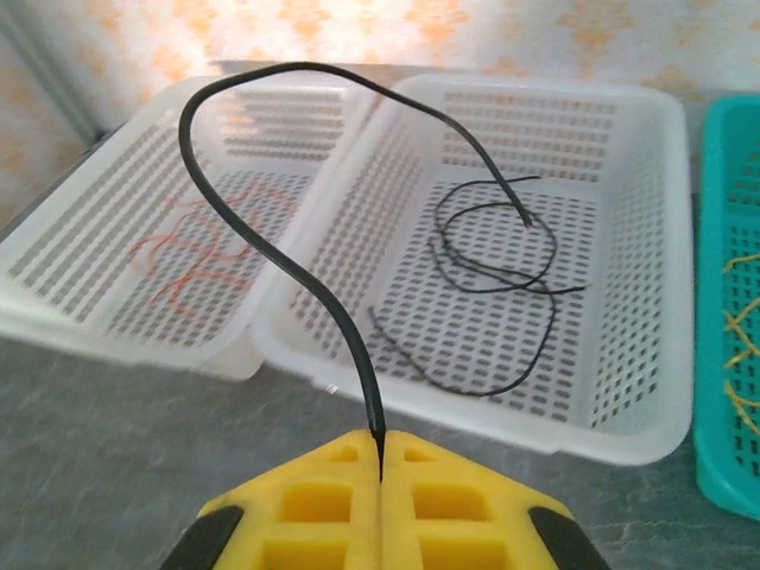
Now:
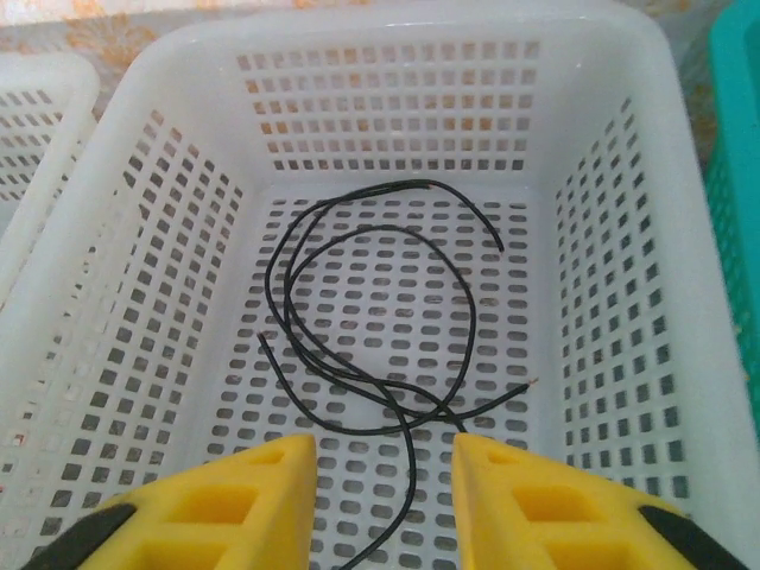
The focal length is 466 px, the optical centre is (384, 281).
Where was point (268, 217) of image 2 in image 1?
[433, 189]
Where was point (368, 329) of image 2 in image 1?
[491, 250]
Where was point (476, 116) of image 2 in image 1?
[573, 145]
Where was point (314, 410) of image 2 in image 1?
[455, 282]
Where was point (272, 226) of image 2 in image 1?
[435, 193]
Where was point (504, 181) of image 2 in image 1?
[584, 187]
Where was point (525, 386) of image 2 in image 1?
[583, 287]
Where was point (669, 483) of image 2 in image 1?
[652, 279]
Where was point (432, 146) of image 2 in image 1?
[544, 160]
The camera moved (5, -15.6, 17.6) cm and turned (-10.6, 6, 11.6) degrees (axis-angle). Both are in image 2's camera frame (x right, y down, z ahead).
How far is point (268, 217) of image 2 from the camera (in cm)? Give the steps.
In image 1: (433, 189)
Lens distortion: small
Without the rotation = (433, 189) rotated by (10.6, -6, -11.6) degrees = (356, 92)
Disparity in y = 92 - 217 = -125 px
Pixels from centre = 92 - 281 = -189 px
Depth = (focal length × move down - pixels from centre × move ahead) / disparity = (466 × (-15.6) - (-189) × 17.6) / (-125) = (-7269.6 - (-3326.4)) / (-125) = -3943.2 / (-125) = 31.5 cm
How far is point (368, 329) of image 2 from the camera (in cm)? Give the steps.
In image 1: (491, 250)
Lens distortion: small
Without the rotation = (491, 250) rotated by (10.6, -6, -11.6) degrees = (426, 147)
Disparity in y = 147 - 329 = -182 px
Pixels from centre = 147 - 281 = -134 px
Depth = (focal length × move down - pixels from centre × move ahead) / disparity = (466 × (-15.6) - (-134) × 17.6) / (-182) = (-7269.6 - (-2358.4)) / (-182) = -4911.2 / (-182) = 27.0 cm
